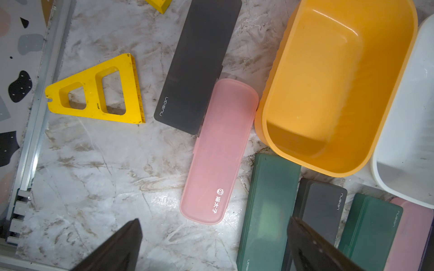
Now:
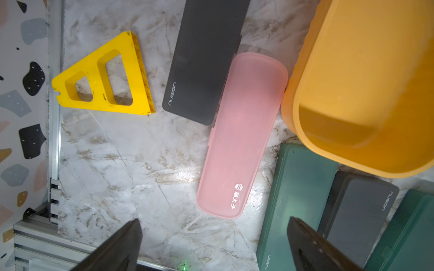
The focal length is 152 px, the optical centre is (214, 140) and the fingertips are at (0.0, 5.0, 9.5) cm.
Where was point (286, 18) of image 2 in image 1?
[256, 57]
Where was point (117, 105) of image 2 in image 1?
[110, 114]
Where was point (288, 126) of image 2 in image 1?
[260, 139]
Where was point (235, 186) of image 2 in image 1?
[216, 191]
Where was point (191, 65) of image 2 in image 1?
[181, 84]
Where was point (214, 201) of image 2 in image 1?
[197, 206]
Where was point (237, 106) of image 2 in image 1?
[219, 121]
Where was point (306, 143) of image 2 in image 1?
[275, 149]
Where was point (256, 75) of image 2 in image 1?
[234, 96]
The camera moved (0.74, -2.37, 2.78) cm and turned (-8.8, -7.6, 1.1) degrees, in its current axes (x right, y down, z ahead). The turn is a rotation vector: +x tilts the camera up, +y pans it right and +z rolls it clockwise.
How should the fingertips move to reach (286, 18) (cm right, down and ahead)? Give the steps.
In image 1: (256, 57)
Lens distortion: small
With the camera's turn undone = (256, 57) rotated by (8.8, 7.6, -1.1) degrees = (283, 17)
Shift in x = 283 − 286 = -3 px, too small to triangulate
Estimated depth ≈ 18.9 cm
Right of the camera ≈ 9.0 cm
Down from the camera ≈ -14.2 cm
From the fingertips = (right, down, depth) − fingertips = (9.0, -14.2, 18.9) − (0.0, 5.0, 9.5) = (9.0, -19.2, 9.4) cm
Between the fingers? no
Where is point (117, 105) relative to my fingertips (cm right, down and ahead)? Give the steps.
In image 1: (110, 114)
Lens distortion: small
With the camera's turn undone = (110, 114) rotated by (8.8, 7.6, -1.1) degrees = (134, 94)
Shift in x = 134 − 117 = 17 px
Pixels from centre = 134 − 214 = -80 px
Depth = (focal length × move right − pixels from centre × move ahead) ÷ shift = (152 × 0.74 − (-80) × 2.78) ÷ 17 = (112.48 − (-222.4)) ÷ 17 = 334.88 ÷ 17 = 19.7 cm
Right of the camera ≈ -12.6 cm
Down from the camera ≈ -4.2 cm
From the fingertips = (right, down, depth) − fingertips = (-12.6, -4.2, 19.7) − (0.0, 5.0, 9.5) = (-12.6, -9.2, 10.2) cm
Between the fingers? no
